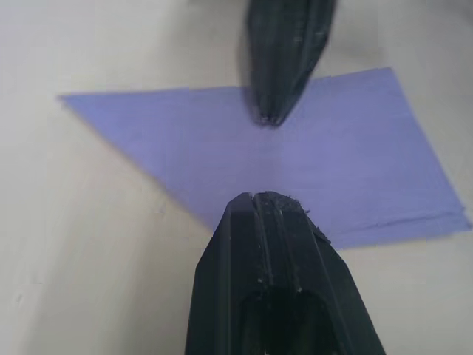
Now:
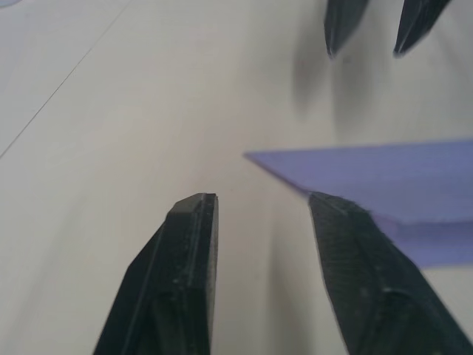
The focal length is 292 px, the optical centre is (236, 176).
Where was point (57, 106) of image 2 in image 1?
out of view
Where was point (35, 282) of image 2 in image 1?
out of view
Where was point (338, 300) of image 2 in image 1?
on the gripper
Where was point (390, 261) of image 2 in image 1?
on the gripper
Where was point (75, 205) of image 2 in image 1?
out of view
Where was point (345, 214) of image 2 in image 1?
on the gripper
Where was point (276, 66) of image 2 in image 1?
out of view
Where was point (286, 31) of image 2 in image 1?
out of view
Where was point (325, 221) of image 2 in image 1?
on the gripper
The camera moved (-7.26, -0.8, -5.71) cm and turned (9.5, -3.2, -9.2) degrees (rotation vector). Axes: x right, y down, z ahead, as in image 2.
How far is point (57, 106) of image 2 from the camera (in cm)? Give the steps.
In image 1: out of view, so can't triangulate
Depth ~ 22.5 cm
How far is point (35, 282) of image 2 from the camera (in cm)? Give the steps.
In image 1: out of view, so can't triangulate
Depth ~ 13.8 cm
